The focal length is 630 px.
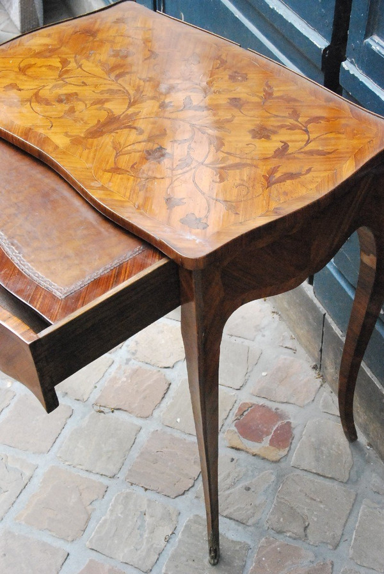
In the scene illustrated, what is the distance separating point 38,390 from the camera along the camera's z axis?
0.89 metres

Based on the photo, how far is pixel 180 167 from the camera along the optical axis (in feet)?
3.50

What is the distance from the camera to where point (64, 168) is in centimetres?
107

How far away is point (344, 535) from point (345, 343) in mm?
446

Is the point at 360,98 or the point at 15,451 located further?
the point at 15,451

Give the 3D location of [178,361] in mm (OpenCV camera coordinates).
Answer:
(-41, 225, 1898)

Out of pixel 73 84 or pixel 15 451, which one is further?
pixel 15 451

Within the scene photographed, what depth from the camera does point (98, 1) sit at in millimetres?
2977

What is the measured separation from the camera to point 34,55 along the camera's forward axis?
4.71 ft

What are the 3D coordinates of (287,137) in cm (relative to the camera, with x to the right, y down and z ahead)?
(17, -26, 111)

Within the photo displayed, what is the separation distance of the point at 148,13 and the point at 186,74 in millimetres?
342

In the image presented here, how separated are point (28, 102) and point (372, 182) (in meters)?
0.69

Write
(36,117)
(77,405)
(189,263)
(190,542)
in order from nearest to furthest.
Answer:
1. (189,263)
2. (36,117)
3. (190,542)
4. (77,405)

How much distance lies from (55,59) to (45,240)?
60 centimetres

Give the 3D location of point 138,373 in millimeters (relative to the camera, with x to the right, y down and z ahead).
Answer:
(-159, 256, 1875)

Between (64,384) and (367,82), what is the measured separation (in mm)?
1164

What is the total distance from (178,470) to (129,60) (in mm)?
1001

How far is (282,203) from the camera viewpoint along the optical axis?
0.98 meters

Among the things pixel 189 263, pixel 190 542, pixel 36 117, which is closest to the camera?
pixel 189 263

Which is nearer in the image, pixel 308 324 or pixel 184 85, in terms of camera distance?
pixel 184 85

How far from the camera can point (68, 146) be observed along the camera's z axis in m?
1.13

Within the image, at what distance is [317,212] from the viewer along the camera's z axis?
1.03m

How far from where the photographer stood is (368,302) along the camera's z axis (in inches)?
52.9
